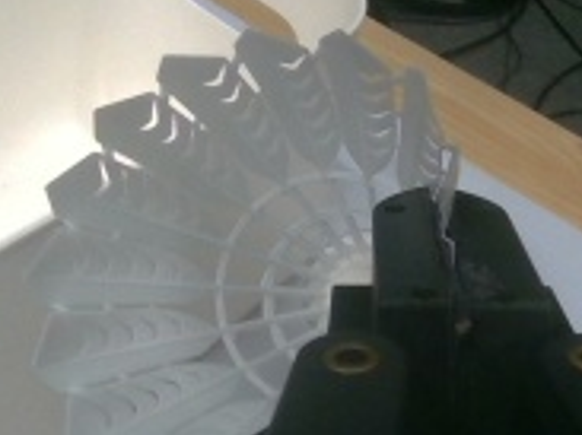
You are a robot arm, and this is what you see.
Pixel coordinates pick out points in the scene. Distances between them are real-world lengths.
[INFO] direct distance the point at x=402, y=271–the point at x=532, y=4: 1.753m
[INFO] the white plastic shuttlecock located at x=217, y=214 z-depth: 0.160m
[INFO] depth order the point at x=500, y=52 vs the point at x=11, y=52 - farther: the point at x=500, y=52
